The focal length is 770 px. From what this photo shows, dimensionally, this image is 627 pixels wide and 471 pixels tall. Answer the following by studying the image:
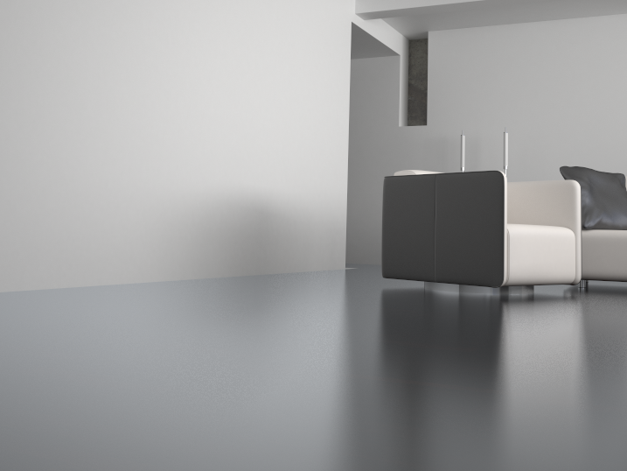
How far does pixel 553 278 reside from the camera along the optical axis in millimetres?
4324

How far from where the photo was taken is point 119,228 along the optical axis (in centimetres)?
411

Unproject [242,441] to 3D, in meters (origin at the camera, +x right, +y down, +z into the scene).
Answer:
(-0.10, 0.28, 1.10)

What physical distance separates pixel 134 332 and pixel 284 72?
152 inches

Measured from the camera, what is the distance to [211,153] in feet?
16.0

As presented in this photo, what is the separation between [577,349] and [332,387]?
3.06 feet

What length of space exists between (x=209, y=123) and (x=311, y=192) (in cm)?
159

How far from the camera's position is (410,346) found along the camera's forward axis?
2.11 m

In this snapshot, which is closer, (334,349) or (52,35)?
(334,349)

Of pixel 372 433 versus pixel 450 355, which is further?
pixel 450 355

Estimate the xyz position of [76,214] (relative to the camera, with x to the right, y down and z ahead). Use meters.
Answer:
(-1.17, -0.11, 3.81)

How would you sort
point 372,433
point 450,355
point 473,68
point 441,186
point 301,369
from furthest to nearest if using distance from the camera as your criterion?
point 473,68 → point 441,186 → point 450,355 → point 301,369 → point 372,433

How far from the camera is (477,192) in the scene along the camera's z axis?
13.6 feet

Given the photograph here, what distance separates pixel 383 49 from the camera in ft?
26.2

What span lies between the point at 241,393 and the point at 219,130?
371 cm

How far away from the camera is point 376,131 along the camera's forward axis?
8326mm

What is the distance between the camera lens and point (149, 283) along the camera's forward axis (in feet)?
14.1

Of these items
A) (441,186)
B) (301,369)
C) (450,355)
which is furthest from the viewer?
(441,186)

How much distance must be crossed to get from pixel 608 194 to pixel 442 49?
3273mm

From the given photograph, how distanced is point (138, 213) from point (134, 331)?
2.10 metres

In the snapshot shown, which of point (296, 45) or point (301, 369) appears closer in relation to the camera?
point (301, 369)

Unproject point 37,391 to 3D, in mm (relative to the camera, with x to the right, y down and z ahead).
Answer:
(-485, 272, 1383)

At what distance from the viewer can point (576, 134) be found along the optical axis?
24.4 ft
